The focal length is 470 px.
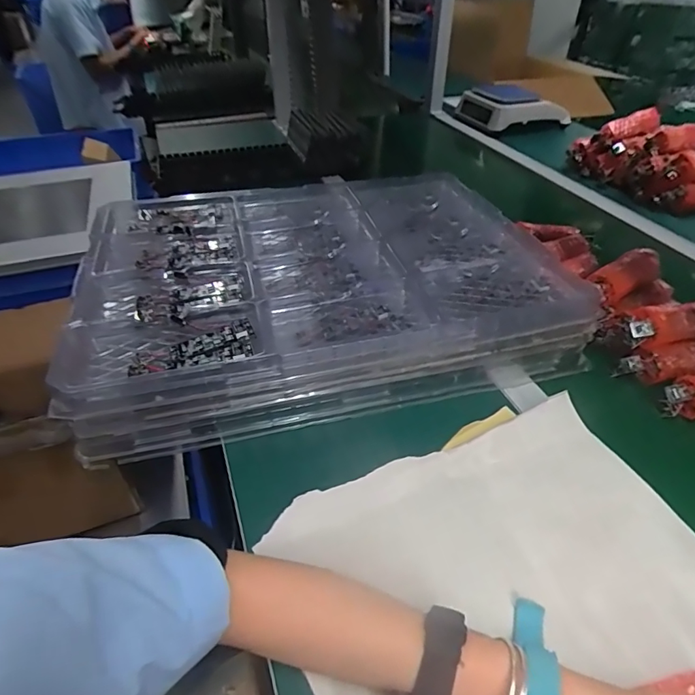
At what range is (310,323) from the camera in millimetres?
511

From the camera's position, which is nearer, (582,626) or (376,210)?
(582,626)

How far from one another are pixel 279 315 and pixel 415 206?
1.059ft

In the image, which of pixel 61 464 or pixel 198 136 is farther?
pixel 198 136

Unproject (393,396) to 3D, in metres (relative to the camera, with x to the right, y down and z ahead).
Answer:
(0.048, 0.051, 0.494)

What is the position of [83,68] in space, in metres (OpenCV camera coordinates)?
(-1.134, -1.199, 2.019)

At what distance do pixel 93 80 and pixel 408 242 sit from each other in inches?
83.78

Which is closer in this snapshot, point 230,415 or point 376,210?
point 230,415

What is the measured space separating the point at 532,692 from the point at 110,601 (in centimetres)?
25.0

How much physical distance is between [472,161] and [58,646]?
4.500ft

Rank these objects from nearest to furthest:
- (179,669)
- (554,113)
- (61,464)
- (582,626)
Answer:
(179,669) → (582,626) → (61,464) → (554,113)

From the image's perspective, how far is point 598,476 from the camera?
0.420 metres

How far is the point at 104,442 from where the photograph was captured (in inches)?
16.95

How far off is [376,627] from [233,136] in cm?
128.0

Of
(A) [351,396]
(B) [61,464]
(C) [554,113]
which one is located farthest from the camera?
(C) [554,113]

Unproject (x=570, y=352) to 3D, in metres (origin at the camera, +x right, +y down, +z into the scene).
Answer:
(0.251, 0.006, 0.528)

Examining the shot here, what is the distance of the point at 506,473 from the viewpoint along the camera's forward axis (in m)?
0.430

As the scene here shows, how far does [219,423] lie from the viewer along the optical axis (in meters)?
0.454

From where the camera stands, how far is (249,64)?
4.481 feet

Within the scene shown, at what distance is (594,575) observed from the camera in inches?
14.40

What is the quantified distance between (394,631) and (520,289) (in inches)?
15.67

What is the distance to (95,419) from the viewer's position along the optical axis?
16.43 inches

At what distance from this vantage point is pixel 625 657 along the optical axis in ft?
1.049
